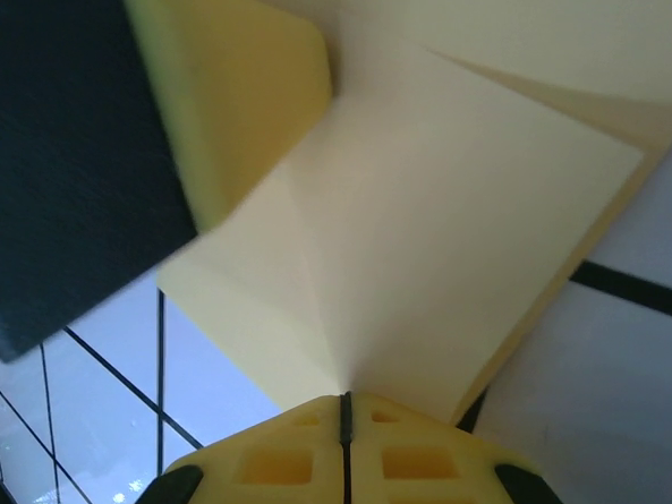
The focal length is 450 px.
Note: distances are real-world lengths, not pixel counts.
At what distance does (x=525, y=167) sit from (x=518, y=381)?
37 millimetres

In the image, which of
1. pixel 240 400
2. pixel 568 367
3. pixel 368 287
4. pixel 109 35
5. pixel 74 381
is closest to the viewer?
pixel 109 35

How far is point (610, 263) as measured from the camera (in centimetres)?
6.6

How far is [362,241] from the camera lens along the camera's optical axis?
9.2 centimetres

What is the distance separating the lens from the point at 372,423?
2.98 inches

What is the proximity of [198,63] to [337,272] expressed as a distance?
0.175ft

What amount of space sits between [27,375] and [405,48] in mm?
267

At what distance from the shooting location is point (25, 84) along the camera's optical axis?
0.050 metres

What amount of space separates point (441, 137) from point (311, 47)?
0.089ft

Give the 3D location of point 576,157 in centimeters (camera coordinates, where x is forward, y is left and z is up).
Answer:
(6.6, -3.6, 1.4)

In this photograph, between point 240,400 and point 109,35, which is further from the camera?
point 240,400

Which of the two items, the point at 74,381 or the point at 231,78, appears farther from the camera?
the point at 74,381

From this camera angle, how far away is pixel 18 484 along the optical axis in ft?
1.008

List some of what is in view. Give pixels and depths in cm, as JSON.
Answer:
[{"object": "sheet", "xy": [428, 193], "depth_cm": 8.1}]

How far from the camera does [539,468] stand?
8.0cm

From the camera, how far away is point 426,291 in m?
0.086

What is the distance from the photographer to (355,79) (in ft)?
0.280

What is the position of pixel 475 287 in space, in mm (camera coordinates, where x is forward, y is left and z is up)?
(80, -25, -6)
